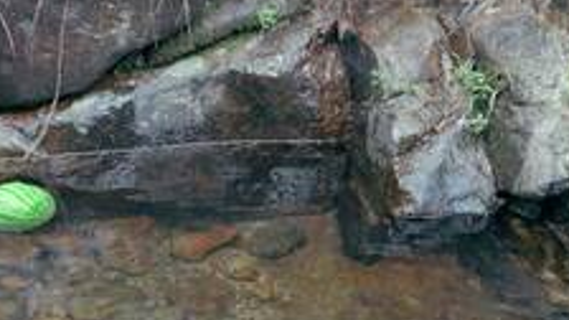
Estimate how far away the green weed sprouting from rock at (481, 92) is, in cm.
301.6
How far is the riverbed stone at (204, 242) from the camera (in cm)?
318.9
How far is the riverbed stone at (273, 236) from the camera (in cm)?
317.8
